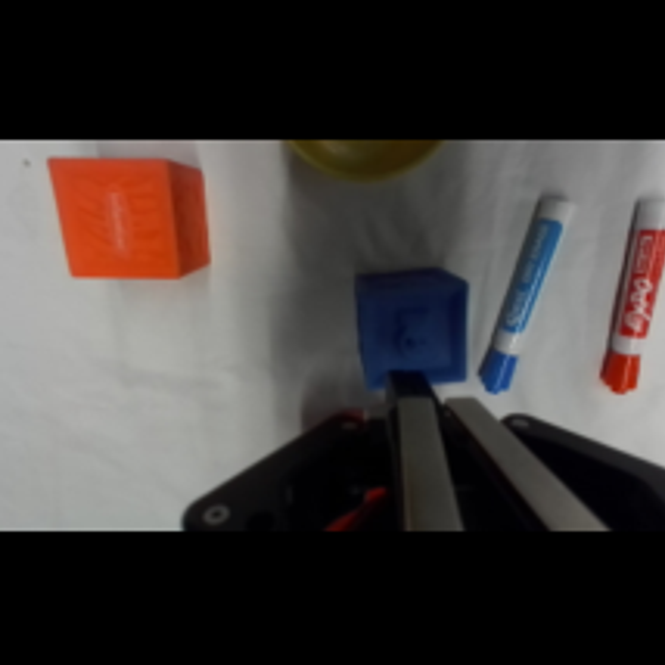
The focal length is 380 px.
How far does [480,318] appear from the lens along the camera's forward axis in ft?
0.84

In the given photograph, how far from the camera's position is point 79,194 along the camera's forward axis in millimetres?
184

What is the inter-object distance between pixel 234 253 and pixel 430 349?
0.446 ft

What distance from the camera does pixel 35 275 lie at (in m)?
0.24

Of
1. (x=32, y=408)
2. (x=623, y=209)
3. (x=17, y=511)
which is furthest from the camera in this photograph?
(x=17, y=511)

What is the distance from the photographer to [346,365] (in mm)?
264

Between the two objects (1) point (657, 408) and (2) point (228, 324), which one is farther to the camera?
(1) point (657, 408)

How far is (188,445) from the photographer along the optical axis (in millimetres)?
281

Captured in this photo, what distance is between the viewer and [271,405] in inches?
10.71

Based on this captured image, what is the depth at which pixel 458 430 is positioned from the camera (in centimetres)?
10.5

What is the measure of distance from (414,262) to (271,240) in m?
0.09

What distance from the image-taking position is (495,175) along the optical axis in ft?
0.76

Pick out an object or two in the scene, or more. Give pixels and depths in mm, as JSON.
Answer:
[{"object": "blue cube", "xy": [408, 327], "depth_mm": 206}, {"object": "blue marker", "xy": [523, 293], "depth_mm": 239}]

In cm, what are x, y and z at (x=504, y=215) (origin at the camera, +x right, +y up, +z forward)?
(10.8, 7.3, 23.8)

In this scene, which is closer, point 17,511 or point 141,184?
point 141,184

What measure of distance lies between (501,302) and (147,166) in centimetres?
22.3

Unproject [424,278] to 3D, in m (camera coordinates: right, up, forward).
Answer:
(0.054, 0.032, 0.221)
